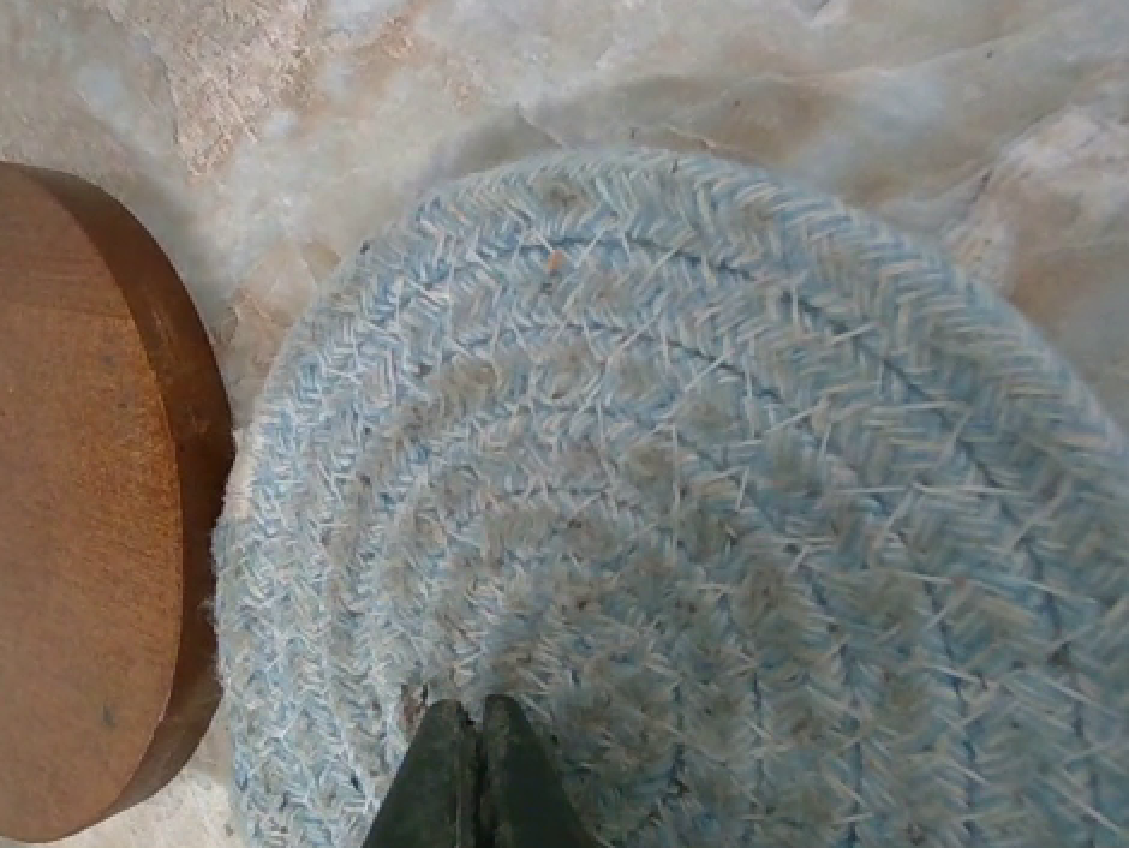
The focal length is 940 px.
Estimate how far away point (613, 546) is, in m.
0.088
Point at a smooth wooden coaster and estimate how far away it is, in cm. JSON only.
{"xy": [32, 438], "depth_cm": 13.7}
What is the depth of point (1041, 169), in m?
0.071
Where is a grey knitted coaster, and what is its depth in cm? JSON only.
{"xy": [642, 445], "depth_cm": 8.6}
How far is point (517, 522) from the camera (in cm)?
9.4
